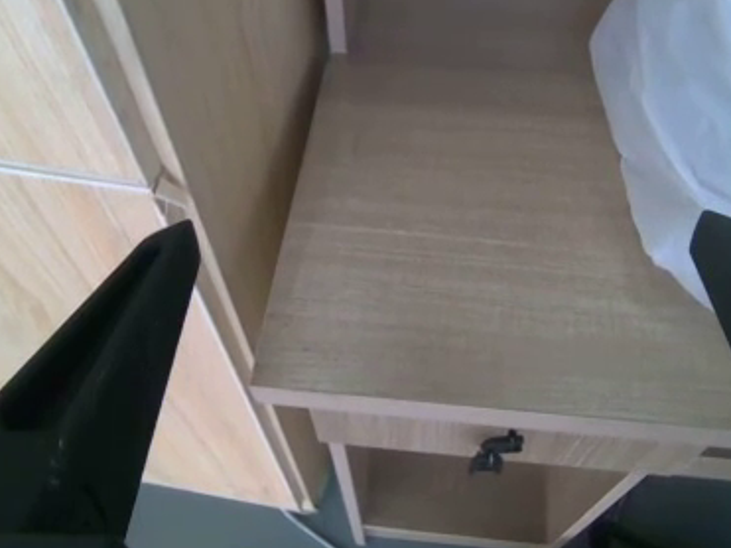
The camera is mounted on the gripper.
[request] Is the distance from the camera to the spot at [345, 204] smaller than the distance from the camera to the spot at [160, 521]?
[reply] Yes.
[request] Tell me the distance between the spot at [345, 204] and the spot at [160, 521]. Give it in metres.
[reply] ~0.77 m
[request] Let me know the depth of the spot at [448, 150]. Give it in metres.
[reply] I'd estimate 0.51 m.
[request] Taking depth into account, what's the distance between the spot at [657, 324] and the spot at [448, 150], in metres?
[reply] Somewhere around 0.20 m.
[request] distance the spot at [420, 40] and the spot at [71, 371]
Give it in metres.
[reply] About 0.55 m.
[request] Which is at less depth: the spot at [18, 202] or the spot at [71, 371]?
[reply] The spot at [71, 371] is nearer the lens.
[request] Give me the range from the camera to the spot at [657, 324]. Give it in metres.
[reply] About 0.43 m from the camera.
[request] Quick one: depth of the spot at [420, 40], in metres?
[reply] The camera is 0.59 m from the spot at [420, 40].
